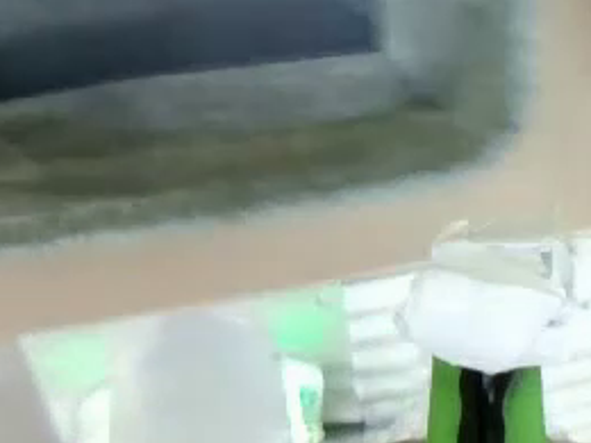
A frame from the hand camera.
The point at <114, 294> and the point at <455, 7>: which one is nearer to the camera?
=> the point at <455, 7>
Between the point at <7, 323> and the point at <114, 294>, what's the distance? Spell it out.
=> six centimetres
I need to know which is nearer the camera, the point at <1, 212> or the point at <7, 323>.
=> the point at <1, 212>
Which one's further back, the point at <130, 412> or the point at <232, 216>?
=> the point at <130, 412>
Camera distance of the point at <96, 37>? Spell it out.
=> thirty-five centimetres
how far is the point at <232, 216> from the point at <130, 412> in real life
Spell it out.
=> thirty centimetres
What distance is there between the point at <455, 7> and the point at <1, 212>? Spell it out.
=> twenty-one centimetres
